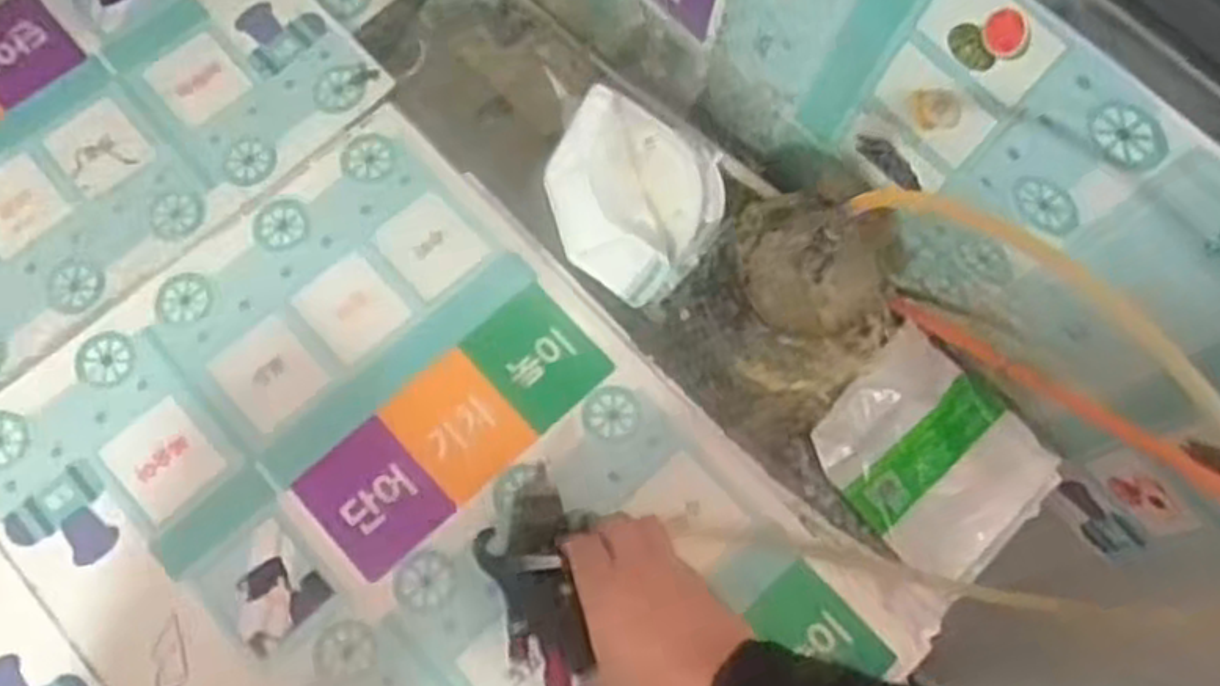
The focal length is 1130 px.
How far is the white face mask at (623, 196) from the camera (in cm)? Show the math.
Edge pixels: (552, 152), (699, 244)
True size ≈ 12.2 cm
Size in pixels = √((699 - 552)² + (244 - 152)²) = 173 px
Depth = focal length · true size / size in pixels = 1130 · 12.2 / 173 = 79.7 cm
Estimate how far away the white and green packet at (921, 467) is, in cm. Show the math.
Edge pixels: (852, 384), (1010, 537)
True size ≈ 14.9 cm
Size in pixels = √((1010 - 852)² + (537 - 384)²) = 220 px
Depth = focal length · true size / size in pixels = 1130 · 14.9 / 220 = 76.5 cm
